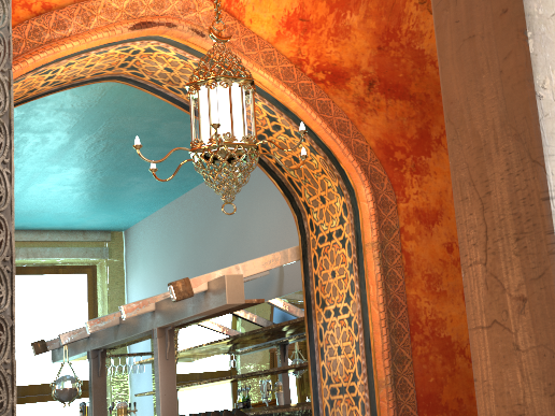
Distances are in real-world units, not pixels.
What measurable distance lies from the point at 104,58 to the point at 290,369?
12.4 ft

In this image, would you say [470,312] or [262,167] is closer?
[470,312]

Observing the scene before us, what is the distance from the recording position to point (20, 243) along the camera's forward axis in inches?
564

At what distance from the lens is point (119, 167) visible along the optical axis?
11.3 metres

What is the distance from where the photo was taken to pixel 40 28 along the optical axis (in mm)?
6825

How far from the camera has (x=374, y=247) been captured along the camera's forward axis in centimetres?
770

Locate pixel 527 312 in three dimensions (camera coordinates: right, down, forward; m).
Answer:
(0.43, 0.18, 1.53)

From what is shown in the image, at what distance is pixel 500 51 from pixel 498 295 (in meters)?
0.44

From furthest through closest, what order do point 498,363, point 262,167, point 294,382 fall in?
point 294,382 > point 262,167 > point 498,363

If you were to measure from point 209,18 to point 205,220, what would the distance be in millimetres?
5147

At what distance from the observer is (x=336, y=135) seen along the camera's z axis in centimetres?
776

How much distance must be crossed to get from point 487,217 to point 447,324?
6.53 m

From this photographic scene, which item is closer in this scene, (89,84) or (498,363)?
(498,363)

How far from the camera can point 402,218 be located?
8.00 meters

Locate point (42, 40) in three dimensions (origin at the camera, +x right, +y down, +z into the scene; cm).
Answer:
(-167, -120, 682)

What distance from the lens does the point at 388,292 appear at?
774cm

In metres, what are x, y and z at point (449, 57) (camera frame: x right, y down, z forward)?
(0.33, -0.29, 1.75)

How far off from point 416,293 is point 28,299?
810cm

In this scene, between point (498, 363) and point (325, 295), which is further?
point (325, 295)

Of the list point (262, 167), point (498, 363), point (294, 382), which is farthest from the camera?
point (294, 382)

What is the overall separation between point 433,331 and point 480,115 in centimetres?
643

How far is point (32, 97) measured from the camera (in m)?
7.80

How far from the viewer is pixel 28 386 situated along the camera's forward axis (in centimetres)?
1404
